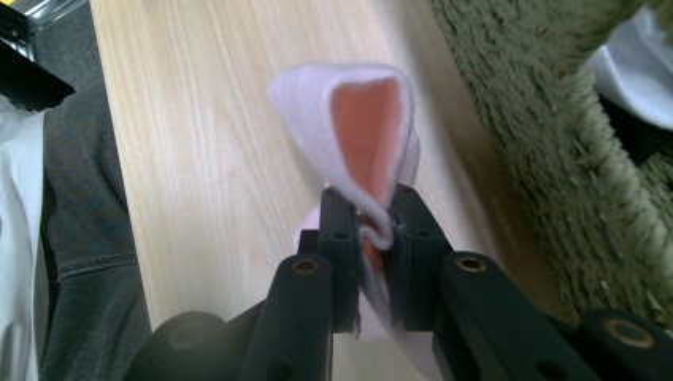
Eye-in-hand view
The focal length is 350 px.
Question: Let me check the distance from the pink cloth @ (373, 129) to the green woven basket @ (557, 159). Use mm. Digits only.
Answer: 55

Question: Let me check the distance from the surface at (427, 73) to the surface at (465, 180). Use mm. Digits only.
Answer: 55

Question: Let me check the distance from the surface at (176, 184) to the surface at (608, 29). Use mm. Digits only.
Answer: 194

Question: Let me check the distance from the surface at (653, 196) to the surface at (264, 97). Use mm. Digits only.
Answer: 179

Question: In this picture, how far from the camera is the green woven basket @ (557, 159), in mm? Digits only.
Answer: 100

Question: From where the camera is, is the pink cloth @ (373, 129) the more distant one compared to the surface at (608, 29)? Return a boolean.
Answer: True

